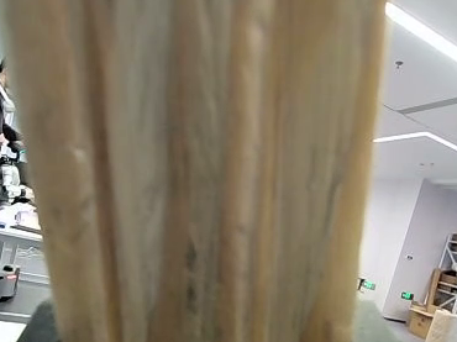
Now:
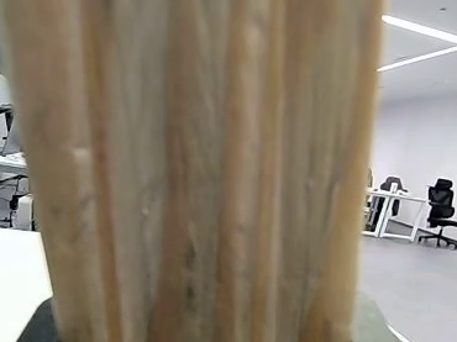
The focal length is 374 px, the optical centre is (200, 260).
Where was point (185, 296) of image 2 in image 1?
moved
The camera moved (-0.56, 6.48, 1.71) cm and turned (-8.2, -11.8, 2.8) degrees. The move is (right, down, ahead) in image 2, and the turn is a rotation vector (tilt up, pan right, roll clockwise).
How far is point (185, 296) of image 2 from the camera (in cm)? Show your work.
Same point in image 1: it moved, so can't triangulate
Depth by eye ≈ 5.8 cm
